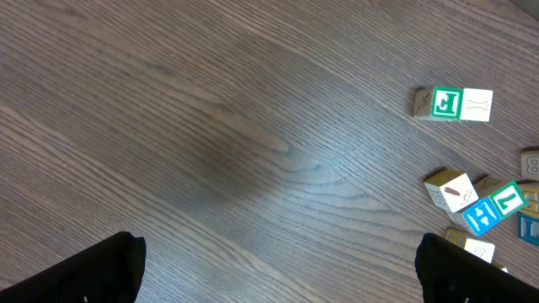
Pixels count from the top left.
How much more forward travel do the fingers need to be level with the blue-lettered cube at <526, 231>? The blue-lettered cube at <526, 231>: 15.3 cm.
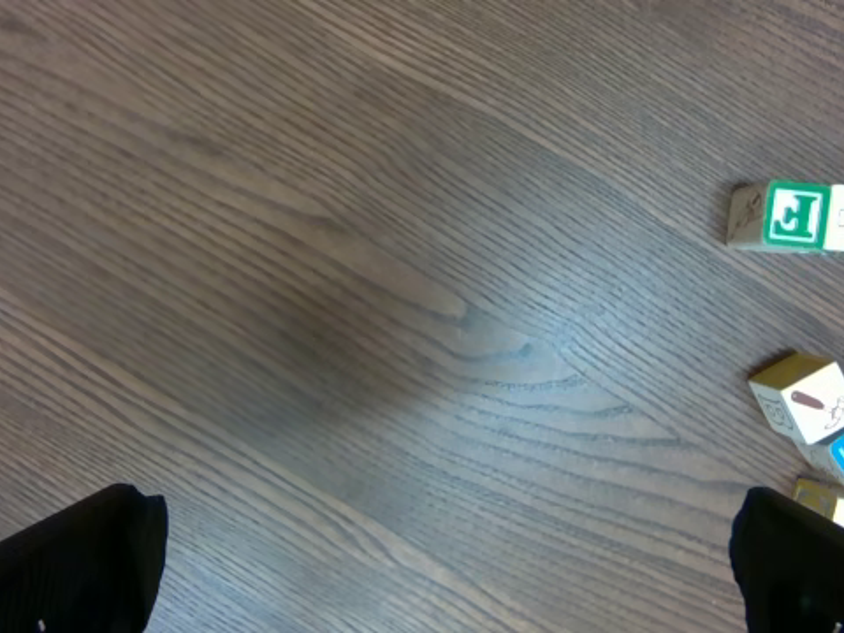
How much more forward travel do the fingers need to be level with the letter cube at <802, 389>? The letter cube at <802, 389>: 15.7 cm.
